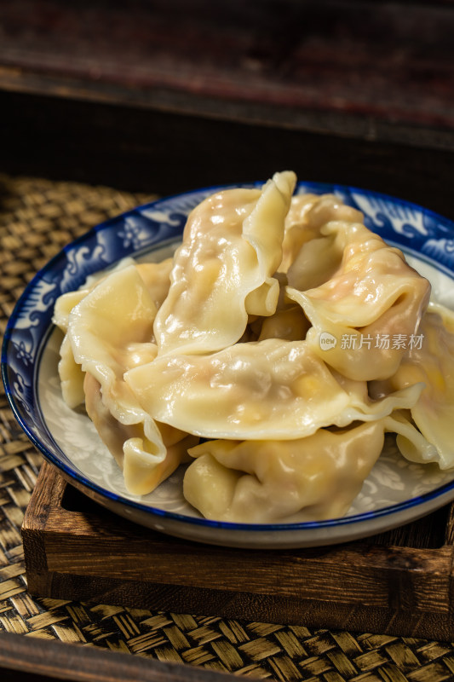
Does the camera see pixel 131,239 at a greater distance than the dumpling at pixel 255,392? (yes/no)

Yes.

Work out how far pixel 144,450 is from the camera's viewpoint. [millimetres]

Approx. 382 mm.

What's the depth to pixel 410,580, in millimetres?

Approx. 371 mm.

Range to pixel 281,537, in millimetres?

Approx. 356 mm.

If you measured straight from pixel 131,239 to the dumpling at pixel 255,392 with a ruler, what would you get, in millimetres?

Approx. 118 mm.

